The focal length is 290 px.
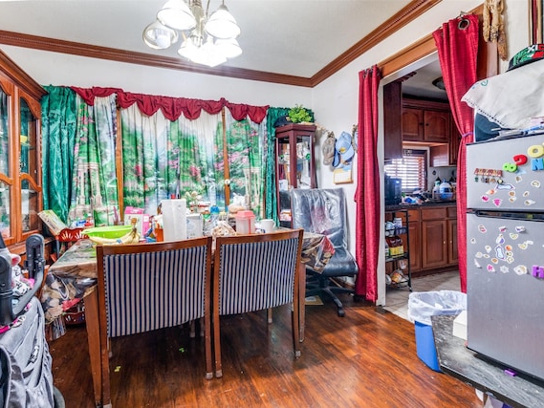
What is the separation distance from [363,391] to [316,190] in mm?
1971

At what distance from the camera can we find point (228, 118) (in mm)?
3348

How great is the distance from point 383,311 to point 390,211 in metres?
0.99

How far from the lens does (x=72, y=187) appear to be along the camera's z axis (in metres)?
2.66

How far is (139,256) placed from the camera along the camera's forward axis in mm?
1362

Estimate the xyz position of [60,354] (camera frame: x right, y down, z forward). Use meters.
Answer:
(-1.43, 1.02, 1.92)

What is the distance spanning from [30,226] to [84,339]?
106 centimetres

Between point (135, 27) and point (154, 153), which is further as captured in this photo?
point (154, 153)

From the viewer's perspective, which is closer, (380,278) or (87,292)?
(87,292)

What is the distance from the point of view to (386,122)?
2.80 metres

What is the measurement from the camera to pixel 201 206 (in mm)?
2413

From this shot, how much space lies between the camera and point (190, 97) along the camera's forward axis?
3215mm

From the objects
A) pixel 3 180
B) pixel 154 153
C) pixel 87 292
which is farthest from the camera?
pixel 154 153

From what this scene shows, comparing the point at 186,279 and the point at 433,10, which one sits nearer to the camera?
the point at 186,279

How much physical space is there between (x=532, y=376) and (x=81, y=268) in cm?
188

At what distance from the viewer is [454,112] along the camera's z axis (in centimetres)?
196

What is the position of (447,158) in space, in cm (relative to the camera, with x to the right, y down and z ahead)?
(251, -66, 420)

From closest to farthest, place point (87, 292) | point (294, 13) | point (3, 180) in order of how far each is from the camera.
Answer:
point (87, 292)
point (3, 180)
point (294, 13)

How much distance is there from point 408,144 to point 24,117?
14.5ft

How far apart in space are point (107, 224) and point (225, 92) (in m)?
1.93

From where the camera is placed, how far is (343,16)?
2434 mm

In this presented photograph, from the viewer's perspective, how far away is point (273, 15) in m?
2.36

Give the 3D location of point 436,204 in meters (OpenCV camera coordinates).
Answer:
(2.00, 0.01, 3.58)
